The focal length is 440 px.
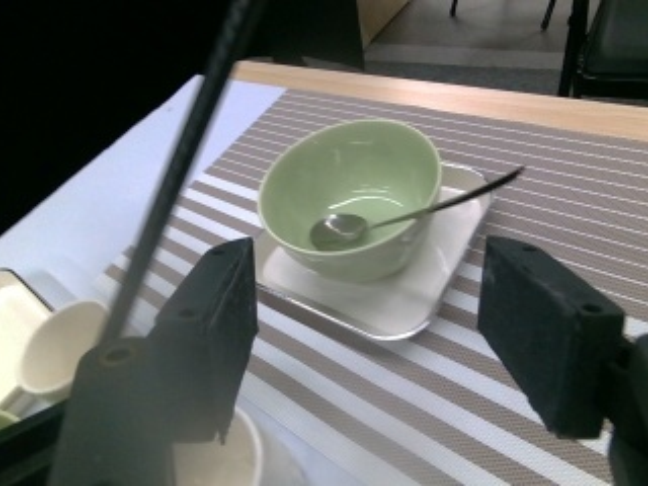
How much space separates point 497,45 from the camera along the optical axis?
1656 millimetres

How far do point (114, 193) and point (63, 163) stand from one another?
88.9cm

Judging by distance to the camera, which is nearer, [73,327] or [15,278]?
[73,327]

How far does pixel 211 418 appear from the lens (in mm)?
79

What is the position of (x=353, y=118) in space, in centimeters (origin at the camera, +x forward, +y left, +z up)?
(43.7, -3.0, 12.4)

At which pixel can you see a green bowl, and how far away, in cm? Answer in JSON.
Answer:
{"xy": [355, 193], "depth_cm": 33.8}

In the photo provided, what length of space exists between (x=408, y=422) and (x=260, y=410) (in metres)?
0.09

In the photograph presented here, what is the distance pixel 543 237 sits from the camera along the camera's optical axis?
290mm

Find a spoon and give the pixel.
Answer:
(410,215)

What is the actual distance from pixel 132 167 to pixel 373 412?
393 mm

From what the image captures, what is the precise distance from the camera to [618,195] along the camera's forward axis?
0.29 m

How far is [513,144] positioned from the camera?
13.87 inches

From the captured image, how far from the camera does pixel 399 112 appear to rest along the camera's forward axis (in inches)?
16.65

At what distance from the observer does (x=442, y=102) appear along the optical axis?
429mm

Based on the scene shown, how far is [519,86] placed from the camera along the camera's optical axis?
1.47m

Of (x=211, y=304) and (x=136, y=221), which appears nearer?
(x=211, y=304)

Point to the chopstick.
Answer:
(187, 152)

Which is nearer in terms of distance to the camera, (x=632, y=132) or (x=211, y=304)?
(x=211, y=304)

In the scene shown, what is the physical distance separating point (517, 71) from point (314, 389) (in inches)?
62.37

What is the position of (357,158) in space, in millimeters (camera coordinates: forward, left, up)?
(327, -25, 63)
